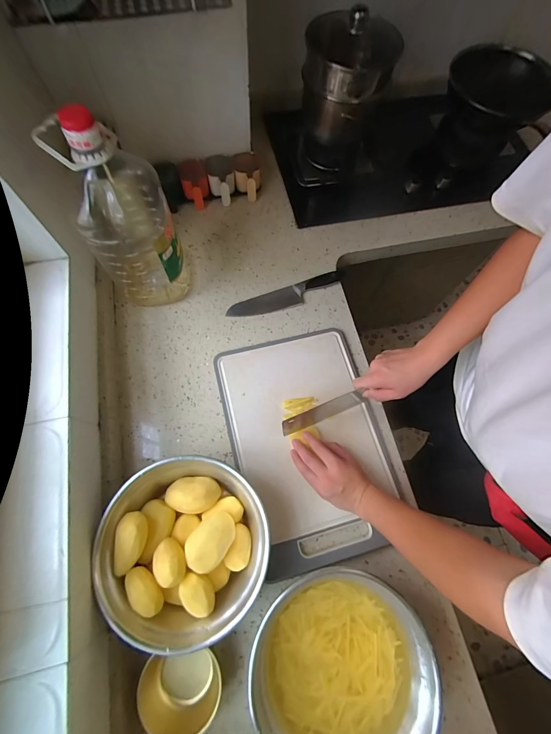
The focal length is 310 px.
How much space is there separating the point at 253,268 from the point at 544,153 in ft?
1.763

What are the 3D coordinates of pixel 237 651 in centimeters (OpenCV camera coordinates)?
(-6.1, 45.6, 49.0)

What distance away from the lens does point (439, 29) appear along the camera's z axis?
861mm

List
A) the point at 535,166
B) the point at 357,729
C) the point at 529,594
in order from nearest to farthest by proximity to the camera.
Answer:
the point at 529,594 → the point at 535,166 → the point at 357,729

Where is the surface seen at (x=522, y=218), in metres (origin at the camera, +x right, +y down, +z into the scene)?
(0.282, -0.170, 0.350)

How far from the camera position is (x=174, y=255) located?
23.13 inches

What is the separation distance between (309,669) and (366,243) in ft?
2.800

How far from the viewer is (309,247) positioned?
2.485 ft

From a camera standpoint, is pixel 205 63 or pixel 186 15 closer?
pixel 186 15

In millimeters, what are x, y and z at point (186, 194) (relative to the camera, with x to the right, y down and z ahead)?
(-223, -433, 764)

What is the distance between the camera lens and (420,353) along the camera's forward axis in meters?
0.499

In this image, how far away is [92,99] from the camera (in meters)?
0.596

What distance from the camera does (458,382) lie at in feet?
1.810

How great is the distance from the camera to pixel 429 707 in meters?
0.398

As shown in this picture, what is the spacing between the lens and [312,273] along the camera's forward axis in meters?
0.738

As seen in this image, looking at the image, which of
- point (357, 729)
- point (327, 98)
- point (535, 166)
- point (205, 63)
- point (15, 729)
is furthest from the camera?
point (327, 98)

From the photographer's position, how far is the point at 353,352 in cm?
66.9

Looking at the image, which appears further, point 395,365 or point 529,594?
point 395,365

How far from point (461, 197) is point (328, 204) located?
41.1 centimetres

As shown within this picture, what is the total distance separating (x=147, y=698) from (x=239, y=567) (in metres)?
0.211

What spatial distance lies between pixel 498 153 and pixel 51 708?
54.84 inches

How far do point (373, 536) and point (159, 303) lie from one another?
628mm
